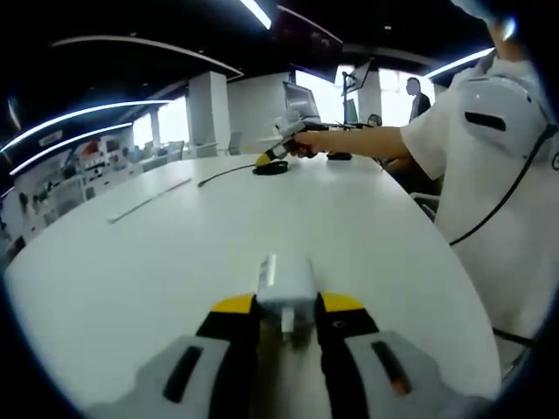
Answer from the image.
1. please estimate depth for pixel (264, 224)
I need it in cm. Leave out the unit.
23
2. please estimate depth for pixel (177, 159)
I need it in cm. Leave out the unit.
226
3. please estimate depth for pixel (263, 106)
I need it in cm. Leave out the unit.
465
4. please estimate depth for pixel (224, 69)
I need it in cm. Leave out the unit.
353
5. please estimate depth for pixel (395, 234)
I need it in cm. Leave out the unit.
19
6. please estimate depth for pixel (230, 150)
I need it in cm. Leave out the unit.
335
